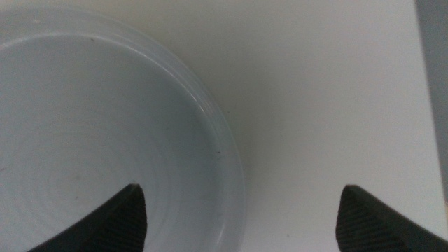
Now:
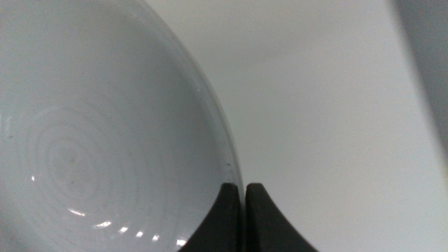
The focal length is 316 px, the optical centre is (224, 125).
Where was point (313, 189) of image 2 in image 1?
out of view
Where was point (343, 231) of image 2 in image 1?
out of view
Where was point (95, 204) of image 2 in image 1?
out of view
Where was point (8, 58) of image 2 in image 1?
out of view
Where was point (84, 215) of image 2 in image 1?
out of view
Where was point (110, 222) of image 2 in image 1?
out of view
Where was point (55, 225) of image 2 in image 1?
out of view
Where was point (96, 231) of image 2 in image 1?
out of view
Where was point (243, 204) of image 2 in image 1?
on the gripper
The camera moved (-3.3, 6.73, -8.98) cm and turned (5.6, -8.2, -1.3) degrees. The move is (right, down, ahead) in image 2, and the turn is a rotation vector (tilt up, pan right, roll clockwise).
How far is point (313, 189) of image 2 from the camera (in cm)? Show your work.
Same point in image 1: out of view, so can't triangulate
Depth ≈ 27.2 cm
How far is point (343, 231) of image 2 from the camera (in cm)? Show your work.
Same point in image 1: out of view, so can't triangulate
Depth ≈ 27.4 cm
